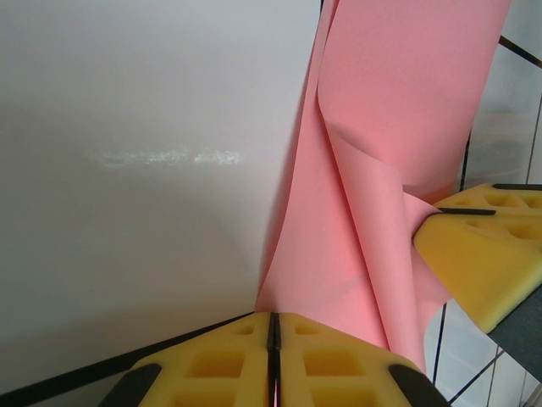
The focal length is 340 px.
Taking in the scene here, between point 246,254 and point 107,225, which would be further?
point 246,254

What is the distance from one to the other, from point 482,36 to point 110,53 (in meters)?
0.156

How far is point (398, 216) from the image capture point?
0.105m

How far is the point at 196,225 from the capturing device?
7.6 cm

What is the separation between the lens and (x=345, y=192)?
4.15 inches

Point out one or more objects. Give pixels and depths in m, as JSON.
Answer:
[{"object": "sheet", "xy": [373, 128], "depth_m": 0.110}]

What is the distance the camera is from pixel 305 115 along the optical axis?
90mm

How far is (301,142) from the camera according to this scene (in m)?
0.091

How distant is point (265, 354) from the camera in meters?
0.068

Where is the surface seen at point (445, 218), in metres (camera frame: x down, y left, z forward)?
(0.005, -0.063, 0.120)

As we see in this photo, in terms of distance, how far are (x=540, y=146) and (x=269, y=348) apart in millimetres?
252

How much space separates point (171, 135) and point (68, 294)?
0.036 m

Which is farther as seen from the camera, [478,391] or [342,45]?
[478,391]

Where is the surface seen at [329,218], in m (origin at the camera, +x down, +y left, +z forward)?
(0.004, -0.018, 0.103)

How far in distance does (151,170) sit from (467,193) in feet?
0.405

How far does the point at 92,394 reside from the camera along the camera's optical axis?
6.8 centimetres

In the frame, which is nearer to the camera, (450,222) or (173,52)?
(173,52)

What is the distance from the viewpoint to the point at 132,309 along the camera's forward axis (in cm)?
7.0
